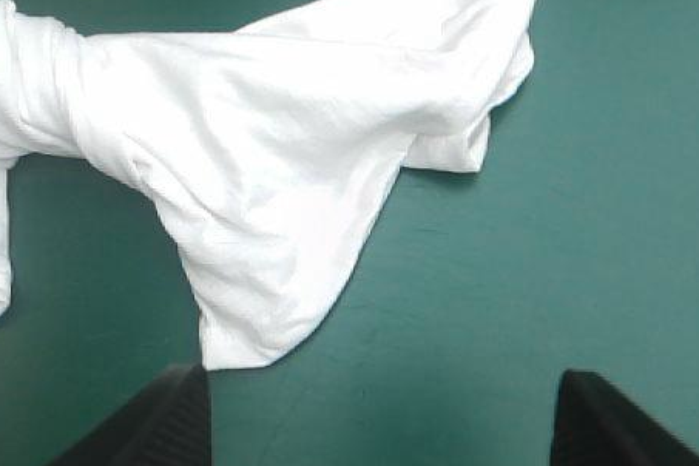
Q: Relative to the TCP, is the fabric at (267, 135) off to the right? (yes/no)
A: No.
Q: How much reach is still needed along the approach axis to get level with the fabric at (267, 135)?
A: 9.4 in.
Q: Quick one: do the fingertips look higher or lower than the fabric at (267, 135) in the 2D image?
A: Lower.
